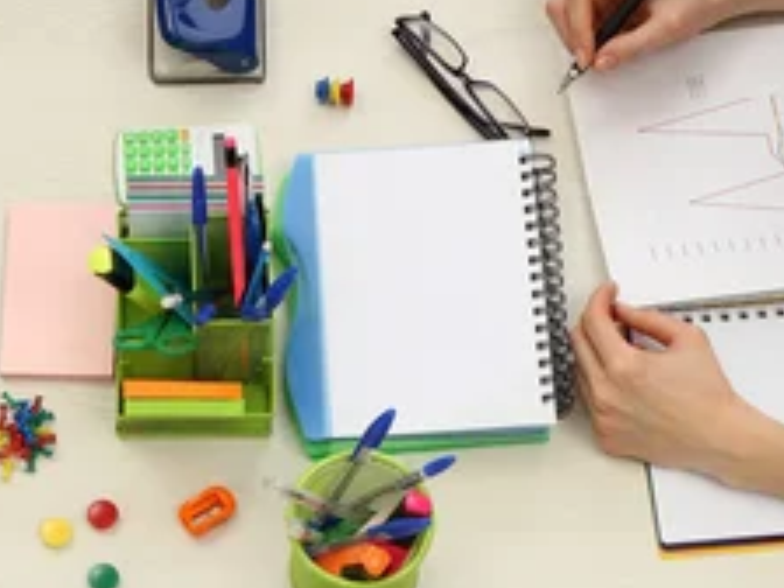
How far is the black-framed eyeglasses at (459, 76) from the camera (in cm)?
115.0
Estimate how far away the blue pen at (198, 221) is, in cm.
93.6
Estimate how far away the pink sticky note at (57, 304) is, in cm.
108.6
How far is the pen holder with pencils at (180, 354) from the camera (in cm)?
103.1
